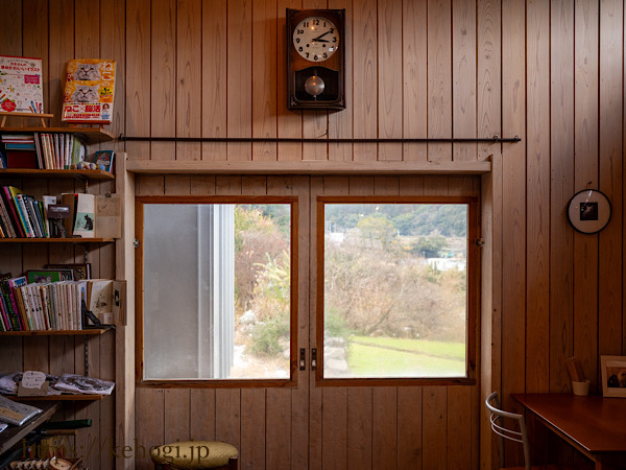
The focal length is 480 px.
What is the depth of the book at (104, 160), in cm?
249.0
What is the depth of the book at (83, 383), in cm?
244.0
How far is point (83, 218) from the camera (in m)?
2.430
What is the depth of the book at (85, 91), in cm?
247.3
